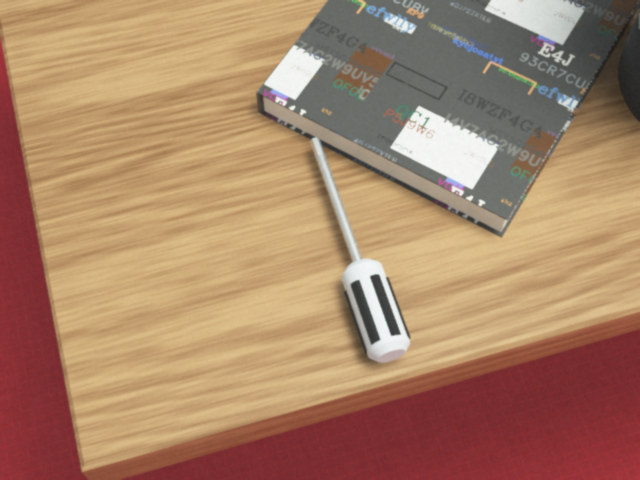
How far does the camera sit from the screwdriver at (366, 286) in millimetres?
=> approximately 431 millimeters
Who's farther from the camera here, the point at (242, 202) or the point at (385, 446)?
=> the point at (385, 446)
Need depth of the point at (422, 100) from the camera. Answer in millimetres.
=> approximately 476 millimeters
